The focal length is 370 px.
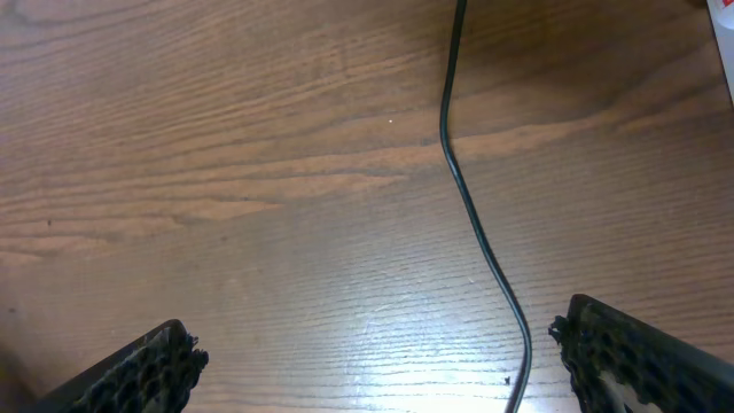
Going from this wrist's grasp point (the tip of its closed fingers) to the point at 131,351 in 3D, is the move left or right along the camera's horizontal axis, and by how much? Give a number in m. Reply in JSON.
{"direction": "left", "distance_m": 0.047}

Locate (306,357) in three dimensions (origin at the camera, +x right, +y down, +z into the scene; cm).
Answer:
(-4.5, 12.1, 29.6)

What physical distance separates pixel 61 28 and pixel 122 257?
0.735 ft

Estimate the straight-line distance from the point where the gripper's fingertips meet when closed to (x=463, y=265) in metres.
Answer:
0.181

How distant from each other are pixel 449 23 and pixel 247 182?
194 mm

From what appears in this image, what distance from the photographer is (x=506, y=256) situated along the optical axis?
0.254 m

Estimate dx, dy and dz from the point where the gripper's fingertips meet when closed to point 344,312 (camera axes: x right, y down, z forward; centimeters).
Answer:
(-1.4, 4.8, 19.1)

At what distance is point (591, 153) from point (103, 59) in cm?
40.9

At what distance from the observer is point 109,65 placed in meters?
0.335

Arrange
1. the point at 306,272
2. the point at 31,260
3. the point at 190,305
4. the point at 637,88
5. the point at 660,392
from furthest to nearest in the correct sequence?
the point at 31,260 > the point at 190,305 > the point at 306,272 > the point at 637,88 > the point at 660,392

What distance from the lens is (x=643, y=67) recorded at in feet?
0.750

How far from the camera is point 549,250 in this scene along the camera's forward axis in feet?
0.808

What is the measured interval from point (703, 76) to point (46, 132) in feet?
1.739

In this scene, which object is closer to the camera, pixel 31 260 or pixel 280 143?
pixel 280 143

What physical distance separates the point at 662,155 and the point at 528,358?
15.6 cm

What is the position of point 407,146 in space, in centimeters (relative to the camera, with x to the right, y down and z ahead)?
(3.2, -4.2, 26.8)

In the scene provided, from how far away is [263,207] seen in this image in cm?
30.0

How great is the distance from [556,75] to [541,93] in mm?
14

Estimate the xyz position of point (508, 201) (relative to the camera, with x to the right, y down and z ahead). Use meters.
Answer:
(0.098, -0.002, 0.252)

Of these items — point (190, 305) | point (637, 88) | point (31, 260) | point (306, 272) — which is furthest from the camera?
point (31, 260)

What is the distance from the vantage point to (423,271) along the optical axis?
269mm

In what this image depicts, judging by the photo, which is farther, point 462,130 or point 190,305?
point 190,305

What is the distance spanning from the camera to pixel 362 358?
0.283 metres

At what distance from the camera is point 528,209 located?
24.9 cm

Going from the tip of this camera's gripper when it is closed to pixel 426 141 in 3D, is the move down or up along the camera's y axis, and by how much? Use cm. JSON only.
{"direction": "up", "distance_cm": 8.0}

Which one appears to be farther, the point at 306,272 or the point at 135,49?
the point at 135,49

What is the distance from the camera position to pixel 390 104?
0.270 metres
